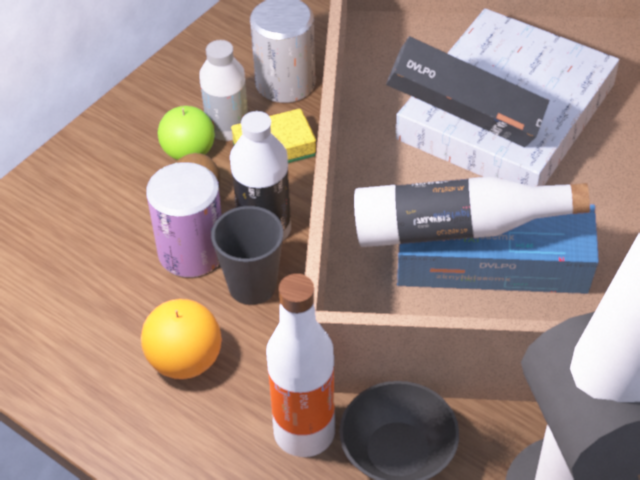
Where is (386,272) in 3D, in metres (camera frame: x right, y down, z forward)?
(0.072, 0.035, 1.385)

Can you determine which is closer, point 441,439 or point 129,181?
point 441,439

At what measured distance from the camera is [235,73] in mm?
1457

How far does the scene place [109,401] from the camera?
128.9cm

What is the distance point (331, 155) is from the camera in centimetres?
139.7

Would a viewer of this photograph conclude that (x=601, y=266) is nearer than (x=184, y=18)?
Yes

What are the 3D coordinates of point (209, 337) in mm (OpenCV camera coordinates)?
(-109, 97, 1266)

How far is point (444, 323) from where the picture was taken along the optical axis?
119.6 centimetres

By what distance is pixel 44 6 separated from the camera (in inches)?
59.39

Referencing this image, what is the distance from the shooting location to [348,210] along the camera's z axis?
1.44 metres

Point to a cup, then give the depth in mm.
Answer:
[249,242], 1366 mm

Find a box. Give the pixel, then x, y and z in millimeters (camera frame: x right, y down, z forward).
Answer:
(509, 258), at (194, 19, 1308)

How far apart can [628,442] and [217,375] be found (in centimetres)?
46.1

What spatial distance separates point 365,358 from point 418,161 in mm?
331

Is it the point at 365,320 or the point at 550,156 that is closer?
the point at 365,320

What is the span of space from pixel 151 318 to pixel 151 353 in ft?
0.12

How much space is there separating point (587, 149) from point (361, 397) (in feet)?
1.48

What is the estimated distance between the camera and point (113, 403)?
1288 millimetres

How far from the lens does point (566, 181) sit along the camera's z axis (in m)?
1.47
